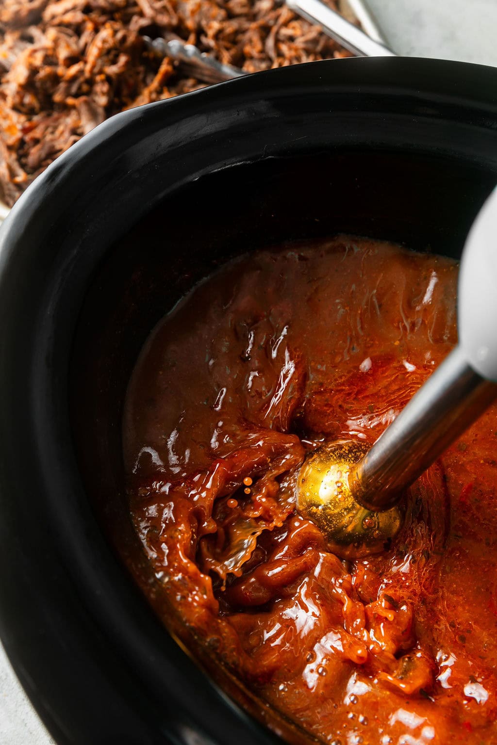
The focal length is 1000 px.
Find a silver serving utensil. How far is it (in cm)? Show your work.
Location: (193, 60)
Edge pixels: (143, 37), (240, 76)
Size in pixels = sqrt((240 - 143)^2 + (76 - 37)^2) = 105 px
True size: about 8.5 cm
Depth = focal length * true size / size in pixels = 1000 * 8.5 / 105 = 81.0 cm
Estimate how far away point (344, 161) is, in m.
0.540
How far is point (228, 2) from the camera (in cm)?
86.3
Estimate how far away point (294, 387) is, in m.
0.563
